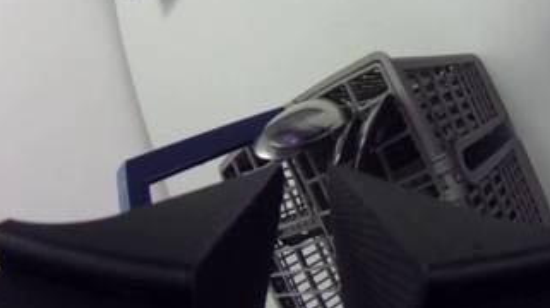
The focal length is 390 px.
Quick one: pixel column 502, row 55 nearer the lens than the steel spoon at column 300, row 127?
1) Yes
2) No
2) No
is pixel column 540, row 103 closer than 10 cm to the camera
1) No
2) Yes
1) No
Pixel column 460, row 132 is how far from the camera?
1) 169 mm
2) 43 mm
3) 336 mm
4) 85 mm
1) 169 mm
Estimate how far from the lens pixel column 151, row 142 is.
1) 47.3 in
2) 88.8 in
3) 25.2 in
3) 25.2 in
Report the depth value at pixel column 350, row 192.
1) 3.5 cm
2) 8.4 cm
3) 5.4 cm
2) 8.4 cm
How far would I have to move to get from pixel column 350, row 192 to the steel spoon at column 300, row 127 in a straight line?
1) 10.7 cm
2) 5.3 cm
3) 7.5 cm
3) 7.5 cm
